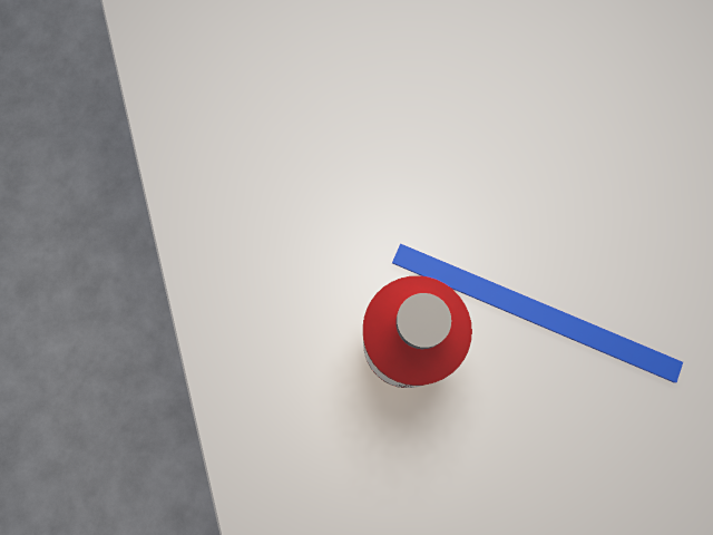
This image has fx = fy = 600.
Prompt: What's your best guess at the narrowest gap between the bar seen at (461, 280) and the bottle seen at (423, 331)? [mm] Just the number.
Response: 22

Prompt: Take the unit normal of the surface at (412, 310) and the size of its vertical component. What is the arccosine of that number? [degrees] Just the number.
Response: 0

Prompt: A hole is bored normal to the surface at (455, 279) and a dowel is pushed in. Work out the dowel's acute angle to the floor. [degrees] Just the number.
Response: 90

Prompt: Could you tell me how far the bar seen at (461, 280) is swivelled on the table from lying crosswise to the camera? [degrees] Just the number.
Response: 24

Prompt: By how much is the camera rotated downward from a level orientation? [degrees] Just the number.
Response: 78

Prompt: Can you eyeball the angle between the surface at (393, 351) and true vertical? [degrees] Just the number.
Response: 35

